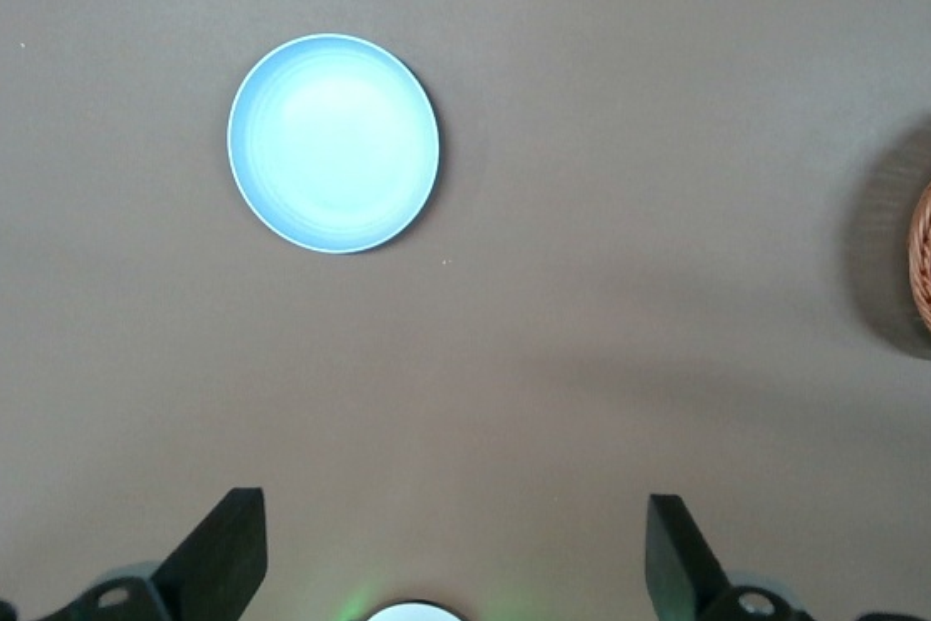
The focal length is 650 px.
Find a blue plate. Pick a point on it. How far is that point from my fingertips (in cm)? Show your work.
Where the fingertips would meet: pixel (456, 532), depth: about 16.4 cm
Blue plate: pixel (334, 146), depth: about 61.6 cm
Ahead = object depth - fingertip depth = 61.6 - 16.4 = 45.2 cm
Right of the fingertips: about -14.5 cm
Down from the fingertips: about -19.7 cm
Total distance = sqrt(ahead^2 + right^2 + down^2) = sqrt(45.2^2 + (-14.5)^2 + (-19.7)^2) = 51.4 cm
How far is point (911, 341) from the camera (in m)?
0.63
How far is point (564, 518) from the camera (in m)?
0.69
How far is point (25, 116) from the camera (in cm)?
63.1
